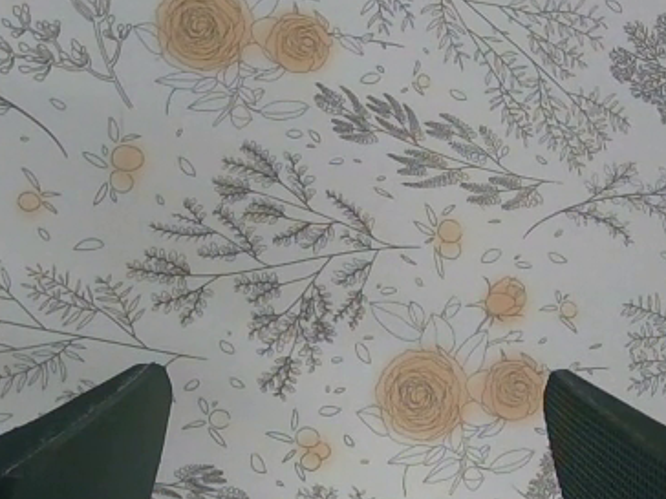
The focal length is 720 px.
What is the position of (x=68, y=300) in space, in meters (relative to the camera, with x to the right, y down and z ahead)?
(-0.106, 0.021, 0.290)

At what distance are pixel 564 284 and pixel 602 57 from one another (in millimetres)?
108

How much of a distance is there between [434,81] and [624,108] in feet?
0.298

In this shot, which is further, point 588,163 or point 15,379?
point 588,163

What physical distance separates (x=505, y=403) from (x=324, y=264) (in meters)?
0.099

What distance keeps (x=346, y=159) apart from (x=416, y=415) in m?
0.113

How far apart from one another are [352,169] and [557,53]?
111mm

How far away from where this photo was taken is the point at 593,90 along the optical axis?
33.0 centimetres

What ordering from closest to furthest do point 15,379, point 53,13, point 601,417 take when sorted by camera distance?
point 601,417, point 15,379, point 53,13

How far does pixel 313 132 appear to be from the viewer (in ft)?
1.022

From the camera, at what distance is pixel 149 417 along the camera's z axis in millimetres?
138

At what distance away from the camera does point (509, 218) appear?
0.316m

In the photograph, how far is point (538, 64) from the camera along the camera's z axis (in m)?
0.328

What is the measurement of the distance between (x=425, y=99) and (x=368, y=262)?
77mm

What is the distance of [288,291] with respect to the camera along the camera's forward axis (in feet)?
0.986

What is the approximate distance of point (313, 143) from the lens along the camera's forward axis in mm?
311

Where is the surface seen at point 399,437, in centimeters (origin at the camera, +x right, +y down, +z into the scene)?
(2.8, 7.9, 29.7)

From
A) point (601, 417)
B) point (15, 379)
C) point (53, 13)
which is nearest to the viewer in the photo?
point (601, 417)

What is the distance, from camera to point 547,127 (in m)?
0.325

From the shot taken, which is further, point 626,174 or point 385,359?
point 626,174

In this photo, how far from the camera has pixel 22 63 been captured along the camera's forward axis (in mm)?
301

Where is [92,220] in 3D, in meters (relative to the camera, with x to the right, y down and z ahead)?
(-0.097, -0.012, 0.295)

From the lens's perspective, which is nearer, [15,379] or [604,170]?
[15,379]
